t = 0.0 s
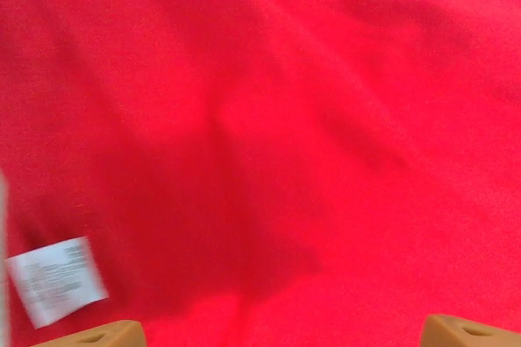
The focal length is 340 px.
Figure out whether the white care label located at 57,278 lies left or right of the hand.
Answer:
left
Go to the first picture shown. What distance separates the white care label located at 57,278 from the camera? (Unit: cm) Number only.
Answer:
14.5
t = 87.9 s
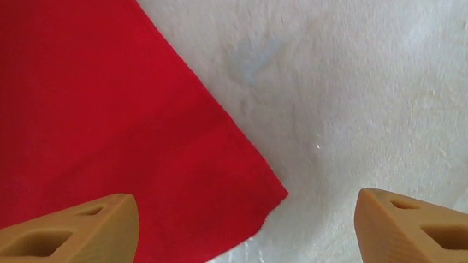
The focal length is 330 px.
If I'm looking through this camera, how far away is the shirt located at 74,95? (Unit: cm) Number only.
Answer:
10.9
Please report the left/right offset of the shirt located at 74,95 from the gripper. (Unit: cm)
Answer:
left by 5.6
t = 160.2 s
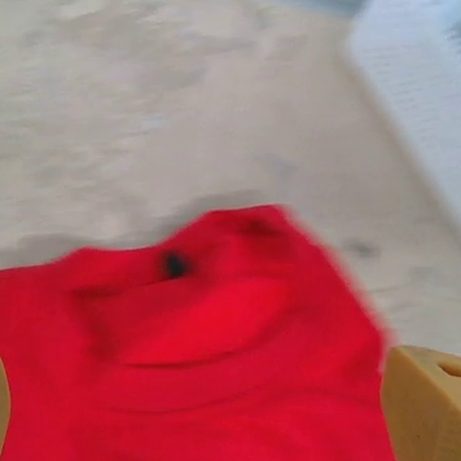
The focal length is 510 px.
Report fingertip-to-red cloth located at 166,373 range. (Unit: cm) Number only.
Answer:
15.6
